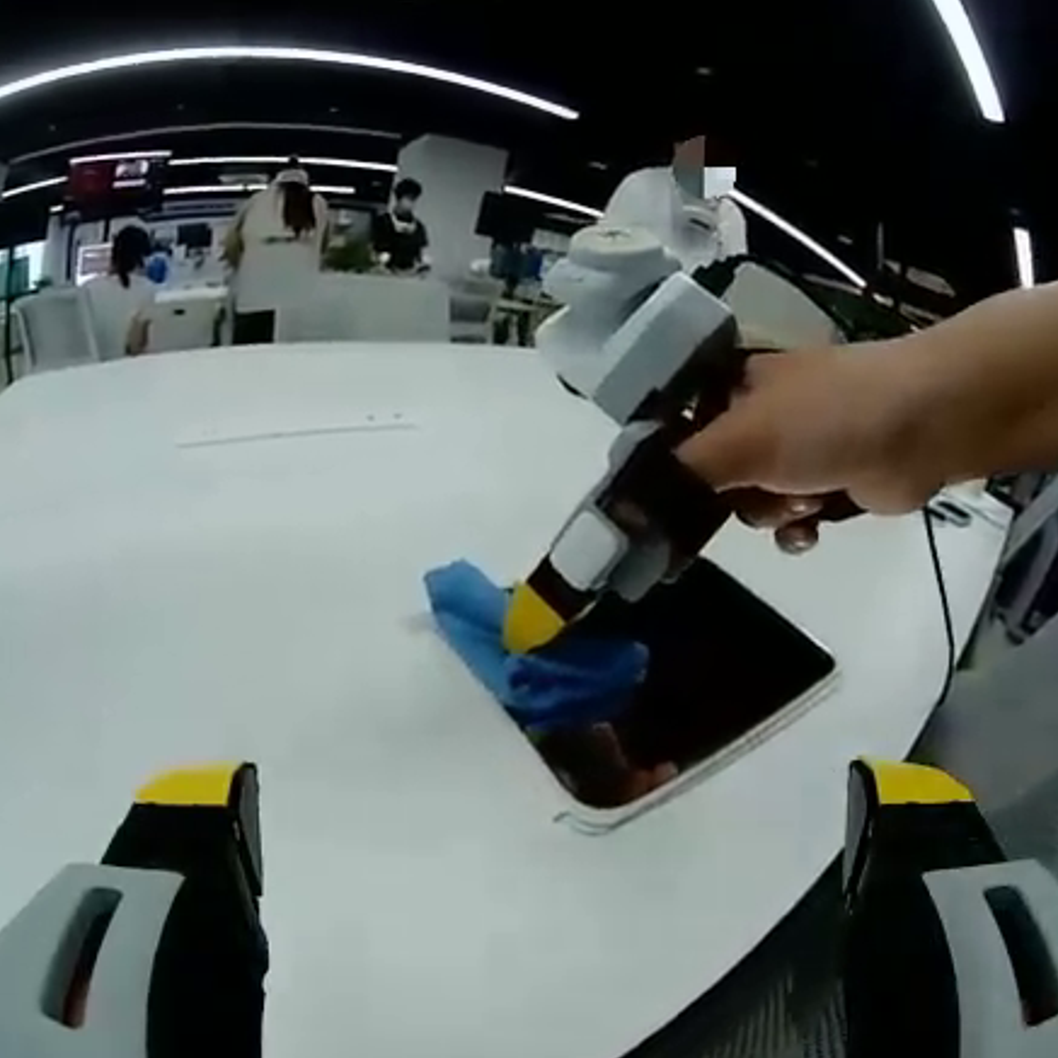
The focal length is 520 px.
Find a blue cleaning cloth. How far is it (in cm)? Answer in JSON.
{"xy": [579, 681], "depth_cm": 24.5}
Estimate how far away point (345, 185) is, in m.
3.71
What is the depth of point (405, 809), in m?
0.20
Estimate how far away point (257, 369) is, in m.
0.82
